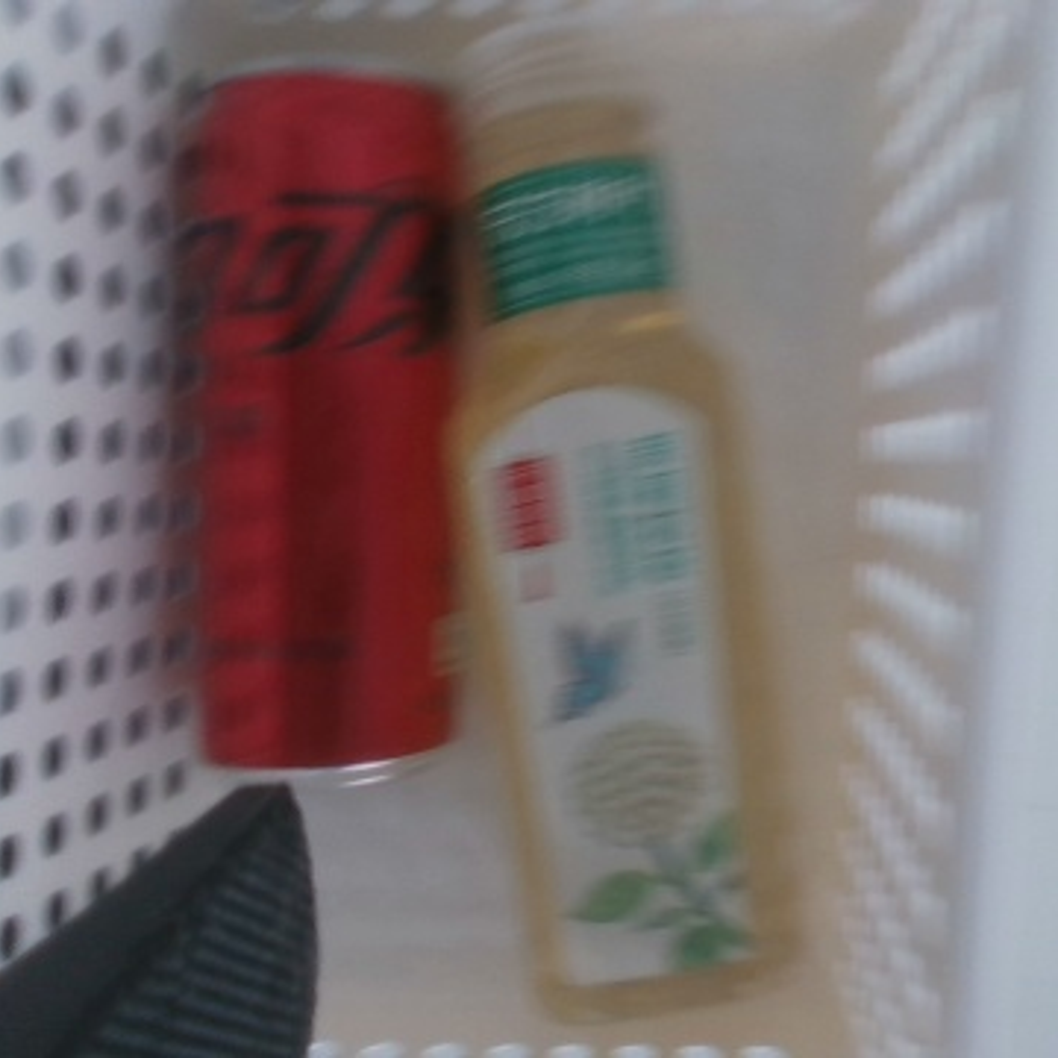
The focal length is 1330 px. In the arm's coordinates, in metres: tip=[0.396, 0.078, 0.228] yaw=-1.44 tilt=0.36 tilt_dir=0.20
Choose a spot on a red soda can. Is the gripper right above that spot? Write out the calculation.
Red soda can: at (318, 442)
Going straight down, the gripper lands at: (729, 691)
Gap right in the image: about -0.073 m
Gap up in the image: about 0.048 m
Image right, in the arm's axes = (cos(yaw), sin(yaw)) = (cos(-1.44), sin(-1.44)) = (0.130, -0.991)
Image up, in the arm's axes = (-sin(yaw), cos(yaw)) = (0.991, 0.130)
Move = gap right * image right + gap up * image up = -0.073 * (0.130, -0.991) + 0.048 * (0.991, 0.130) = (0.038, 0.079) m
Target = tip + move = (0.396, 0.078) + (0.038, 0.079) = (0.434, 0.157) m
Length of the move = sqrt(0.038^2 + 0.079^2) = 0.088 m
Lined up (within 0.02 m)? 0.088 >= 0.02, so no
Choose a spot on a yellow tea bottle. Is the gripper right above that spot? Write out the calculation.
Yellow tea bottle: at (615, 615)
Going straight down, the gripper lands at: (729, 691)
Gap right in the image: about -0.020 m
Gap up in the image: about 0.015 m
Image right, in the arm's axes = (cos(yaw), sin(yaw)) = (cos(-1.44), sin(-1.44)) = (0.130, -0.991)
Image up, in the arm's axes = (-sin(yaw), cos(yaw)) = (0.991, 0.130)
Move = gap right * image right + gap up * image up = -0.020 * (0.130, -0.991) + 0.015 * (0.991, 0.130) = (0.012, 0.022) m
Target = tip + move = (0.396, 0.078) + (0.012, 0.022) = (0.408, 0.100) m
Length of the move = sqrt(0.012^2 + 0.022^2) = 0.025 m
Lined up (within 0.02 m)? 0.025 >= 0.02, so no
